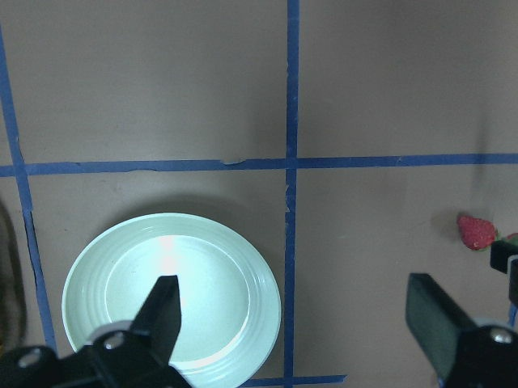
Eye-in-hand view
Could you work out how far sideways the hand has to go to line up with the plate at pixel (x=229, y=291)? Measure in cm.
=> 5.0 left
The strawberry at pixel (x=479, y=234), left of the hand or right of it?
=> right
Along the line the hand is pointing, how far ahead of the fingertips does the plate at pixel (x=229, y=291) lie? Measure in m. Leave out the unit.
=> 0.187
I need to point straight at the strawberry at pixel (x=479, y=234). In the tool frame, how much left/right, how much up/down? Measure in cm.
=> 18.0 right, then 3.7 down
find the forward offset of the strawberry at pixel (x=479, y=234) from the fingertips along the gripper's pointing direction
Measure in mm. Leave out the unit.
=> 186
